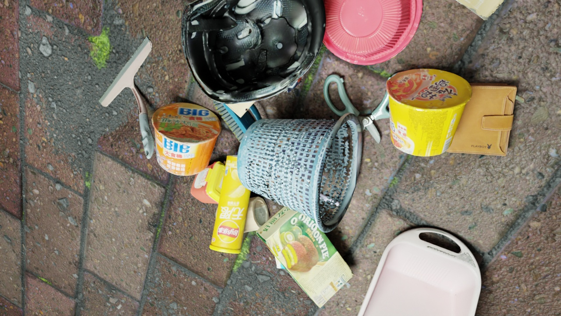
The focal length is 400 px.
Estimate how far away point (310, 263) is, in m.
0.872
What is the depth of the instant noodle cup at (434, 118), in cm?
70.9
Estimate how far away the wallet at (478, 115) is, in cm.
72.8
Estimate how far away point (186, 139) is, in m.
0.858
